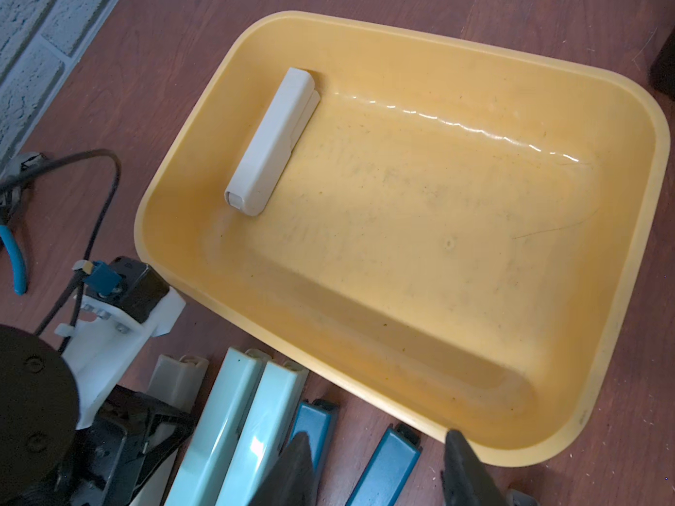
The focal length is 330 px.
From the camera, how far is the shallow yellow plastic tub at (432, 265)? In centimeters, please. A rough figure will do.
28 centimeters
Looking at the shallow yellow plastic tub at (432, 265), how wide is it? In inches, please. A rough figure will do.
10 inches
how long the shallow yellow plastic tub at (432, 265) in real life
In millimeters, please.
356 millimeters
